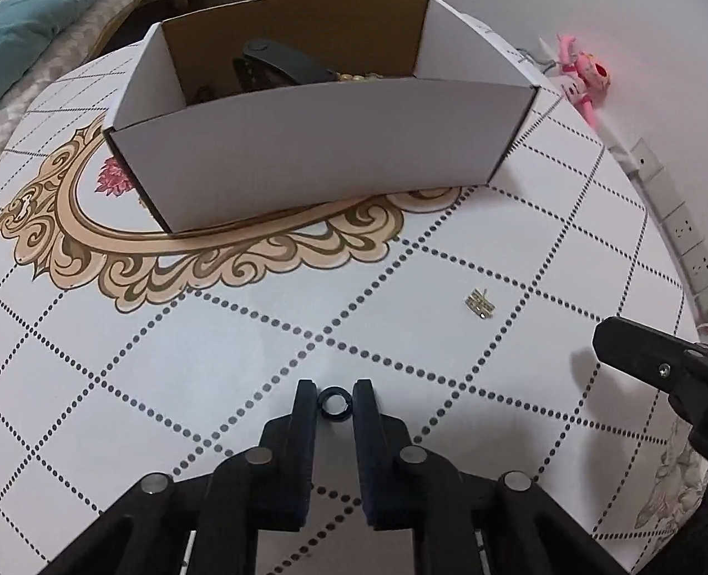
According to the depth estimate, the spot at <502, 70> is 128 millimeters from the camera.
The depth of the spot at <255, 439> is 115 millimeters.
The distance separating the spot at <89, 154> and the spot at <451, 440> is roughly 275 millimeters.
